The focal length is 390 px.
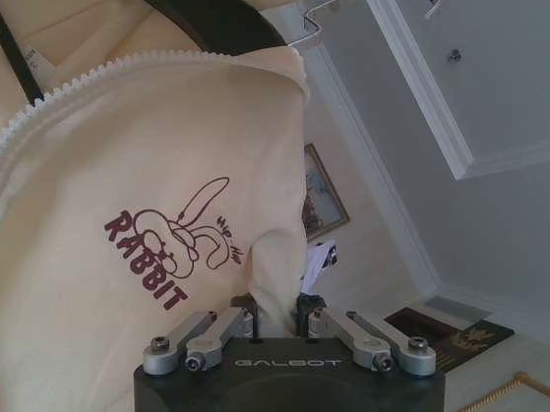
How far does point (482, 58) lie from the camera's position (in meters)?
2.21

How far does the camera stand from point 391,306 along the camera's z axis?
11.907 ft

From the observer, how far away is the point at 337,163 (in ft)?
11.99

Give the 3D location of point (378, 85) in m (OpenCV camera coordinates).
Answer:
(0.815, -0.958, 3.107)

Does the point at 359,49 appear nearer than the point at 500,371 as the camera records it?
No

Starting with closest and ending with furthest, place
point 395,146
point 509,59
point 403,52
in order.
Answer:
point 509,59 → point 403,52 → point 395,146

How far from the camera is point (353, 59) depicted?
3.26 metres

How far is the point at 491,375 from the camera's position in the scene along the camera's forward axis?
2.22 m

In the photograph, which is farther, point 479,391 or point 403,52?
point 403,52

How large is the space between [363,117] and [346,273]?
145.2 centimetres

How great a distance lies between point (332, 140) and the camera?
366.1 cm

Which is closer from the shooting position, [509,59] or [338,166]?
[509,59]

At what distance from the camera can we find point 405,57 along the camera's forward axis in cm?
269.0

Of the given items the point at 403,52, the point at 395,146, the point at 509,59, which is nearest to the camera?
the point at 509,59

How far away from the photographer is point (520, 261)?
2.51 m

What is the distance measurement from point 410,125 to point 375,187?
2.820 feet

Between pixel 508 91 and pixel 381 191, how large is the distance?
1624mm

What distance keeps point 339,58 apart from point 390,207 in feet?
4.73

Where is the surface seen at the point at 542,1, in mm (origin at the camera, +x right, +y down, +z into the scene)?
(1186, -909, 1781)

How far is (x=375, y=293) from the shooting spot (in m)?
3.62

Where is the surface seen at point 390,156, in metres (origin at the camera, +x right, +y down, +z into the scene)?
(1.020, -0.436, 3.483)

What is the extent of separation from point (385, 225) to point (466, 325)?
1139 mm

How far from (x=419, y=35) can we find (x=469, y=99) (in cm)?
54.4
